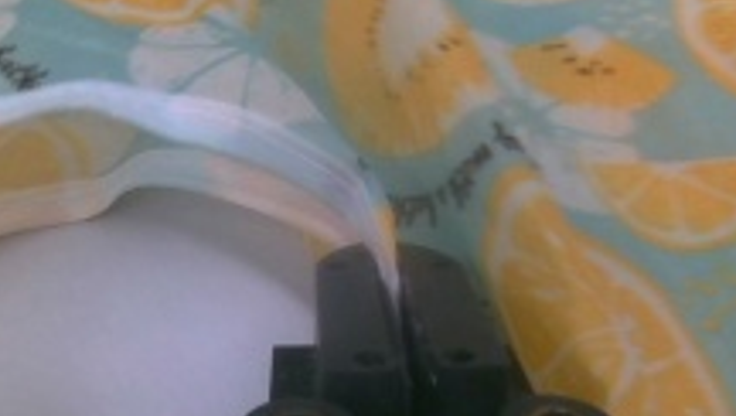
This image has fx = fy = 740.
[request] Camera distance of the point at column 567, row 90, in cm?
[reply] Around 13 cm.
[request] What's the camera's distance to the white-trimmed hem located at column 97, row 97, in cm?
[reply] Maybe 11 cm.
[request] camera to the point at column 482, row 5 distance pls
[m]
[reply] Its depth is about 0.15 m.
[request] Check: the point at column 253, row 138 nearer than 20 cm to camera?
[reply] Yes
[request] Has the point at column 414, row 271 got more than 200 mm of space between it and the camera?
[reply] No
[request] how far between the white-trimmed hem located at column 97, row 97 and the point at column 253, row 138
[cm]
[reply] approx 3 cm
